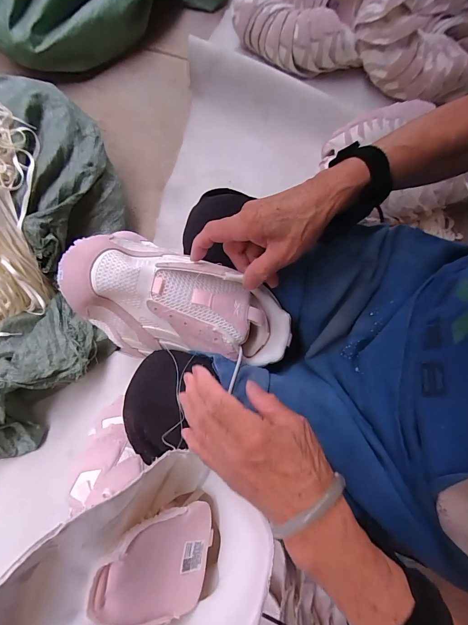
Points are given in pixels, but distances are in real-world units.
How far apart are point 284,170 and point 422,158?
0.92 metres

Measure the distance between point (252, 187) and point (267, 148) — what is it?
0.432ft

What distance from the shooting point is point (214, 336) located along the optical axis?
1.059ft

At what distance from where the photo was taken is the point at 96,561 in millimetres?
219

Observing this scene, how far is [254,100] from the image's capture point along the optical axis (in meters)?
0.99

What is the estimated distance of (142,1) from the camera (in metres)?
1.01

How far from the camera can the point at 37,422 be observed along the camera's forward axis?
693mm

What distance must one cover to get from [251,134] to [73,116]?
53.2 cm

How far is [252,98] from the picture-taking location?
982 millimetres

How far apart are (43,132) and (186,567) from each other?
82.0 cm

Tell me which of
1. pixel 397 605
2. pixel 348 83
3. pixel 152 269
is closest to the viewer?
pixel 397 605

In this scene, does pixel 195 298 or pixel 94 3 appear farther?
pixel 94 3

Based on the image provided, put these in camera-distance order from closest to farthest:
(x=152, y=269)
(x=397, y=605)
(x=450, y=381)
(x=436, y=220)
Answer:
(x=397, y=605) → (x=450, y=381) → (x=152, y=269) → (x=436, y=220)

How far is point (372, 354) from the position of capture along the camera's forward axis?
0.35m

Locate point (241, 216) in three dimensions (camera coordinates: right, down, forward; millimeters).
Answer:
(8, -88, 300)

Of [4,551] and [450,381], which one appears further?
[4,551]

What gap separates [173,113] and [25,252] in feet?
2.00

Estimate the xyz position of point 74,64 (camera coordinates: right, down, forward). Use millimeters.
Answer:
(-477, -741, 1004)

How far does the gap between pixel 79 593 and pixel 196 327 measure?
0.712ft

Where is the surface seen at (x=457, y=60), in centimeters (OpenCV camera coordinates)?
(67.5, -75.1, 96.6)

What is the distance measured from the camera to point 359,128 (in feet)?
2.75

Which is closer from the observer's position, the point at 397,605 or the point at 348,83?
the point at 397,605

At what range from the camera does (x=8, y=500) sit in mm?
649
